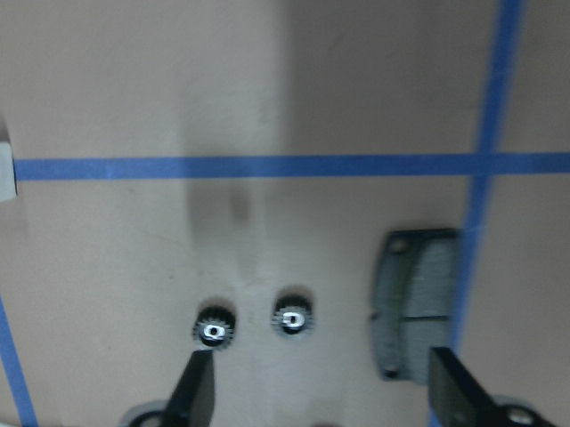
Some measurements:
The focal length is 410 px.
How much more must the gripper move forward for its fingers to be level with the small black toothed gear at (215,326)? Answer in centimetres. 5.7 centimetres from the fingertips.
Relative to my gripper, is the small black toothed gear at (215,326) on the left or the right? Should be left.
